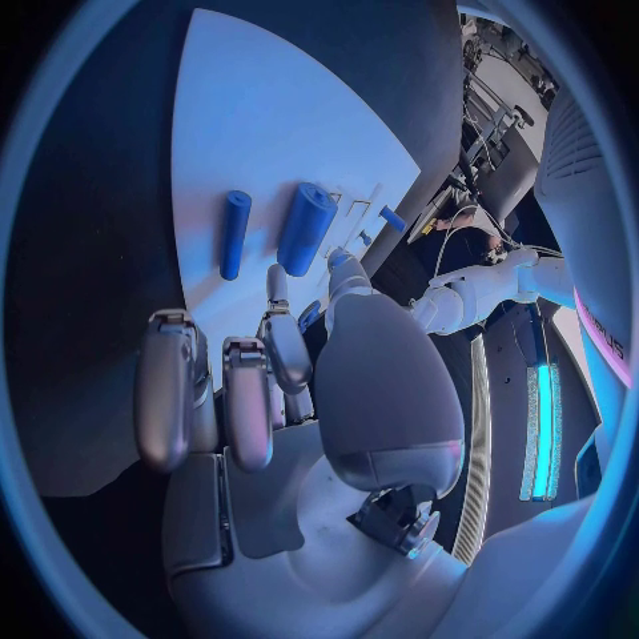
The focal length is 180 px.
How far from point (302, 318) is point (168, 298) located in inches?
10.88

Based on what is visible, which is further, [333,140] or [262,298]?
[262,298]

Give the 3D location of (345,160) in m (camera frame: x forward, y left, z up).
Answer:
(0.129, -0.026, 0.108)

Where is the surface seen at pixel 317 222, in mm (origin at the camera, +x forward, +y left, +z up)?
(118, -2, 54)

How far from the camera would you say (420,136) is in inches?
6.80

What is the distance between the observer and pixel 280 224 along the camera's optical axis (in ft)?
0.447

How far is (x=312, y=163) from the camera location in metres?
0.110

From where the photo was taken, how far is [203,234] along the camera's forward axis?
0.299 ft

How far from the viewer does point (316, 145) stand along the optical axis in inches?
3.96

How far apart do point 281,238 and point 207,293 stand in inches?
2.79

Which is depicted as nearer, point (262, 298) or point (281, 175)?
point (281, 175)

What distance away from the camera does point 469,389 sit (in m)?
1.962

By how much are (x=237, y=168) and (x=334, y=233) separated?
11.6cm

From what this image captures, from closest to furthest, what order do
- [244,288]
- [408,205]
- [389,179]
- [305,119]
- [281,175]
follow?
[305,119] → [281,175] → [244,288] → [389,179] → [408,205]

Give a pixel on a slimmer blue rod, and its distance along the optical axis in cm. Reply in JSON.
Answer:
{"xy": [234, 234], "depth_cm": 9.4}

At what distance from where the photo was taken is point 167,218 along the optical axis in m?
0.070

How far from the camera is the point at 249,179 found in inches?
3.49

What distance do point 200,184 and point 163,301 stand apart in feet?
0.241
